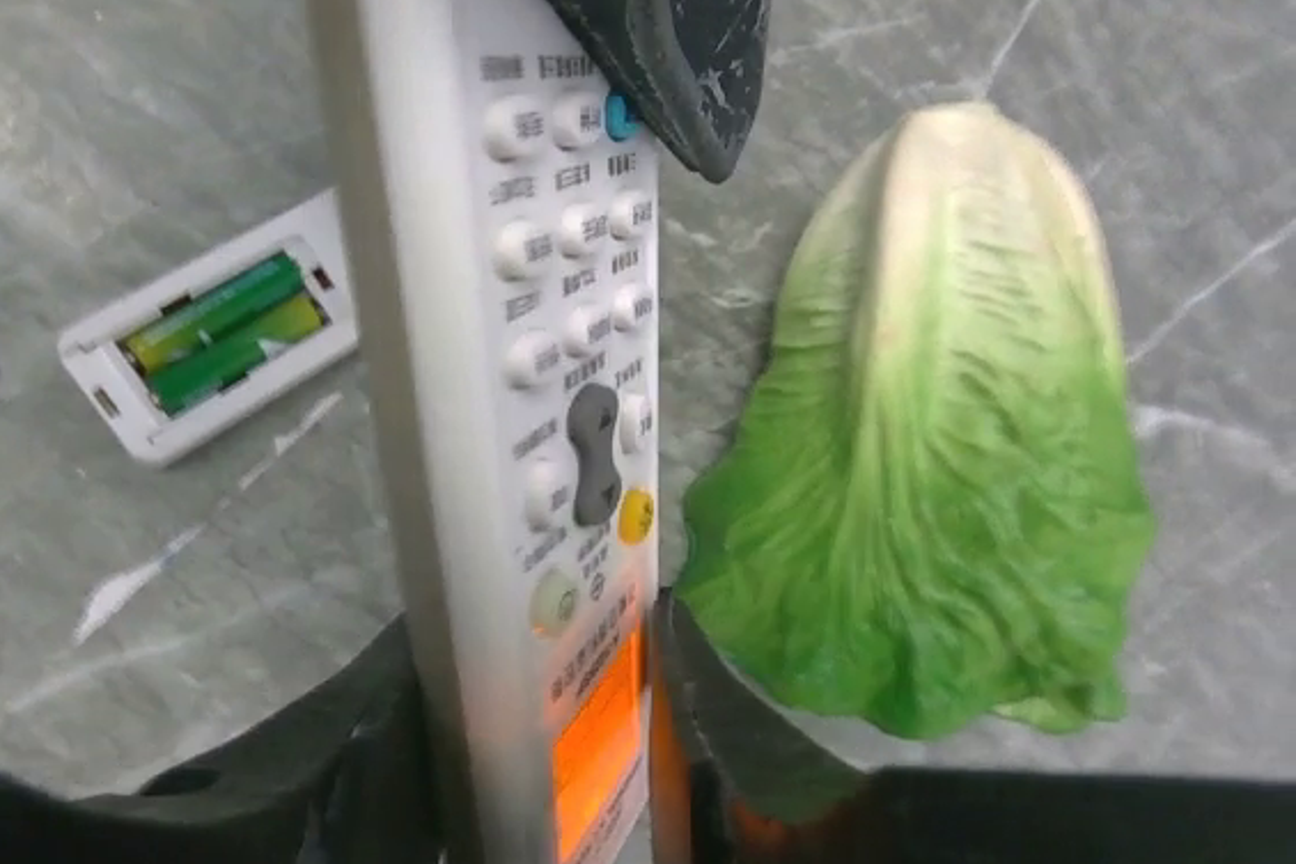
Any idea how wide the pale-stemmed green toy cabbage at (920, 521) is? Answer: about 9.8 cm
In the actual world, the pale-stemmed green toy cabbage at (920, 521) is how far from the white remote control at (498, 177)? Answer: about 17.4 cm
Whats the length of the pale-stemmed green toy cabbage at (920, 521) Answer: about 17.4 cm
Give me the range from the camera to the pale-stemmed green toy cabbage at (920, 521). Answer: about 22.6 cm
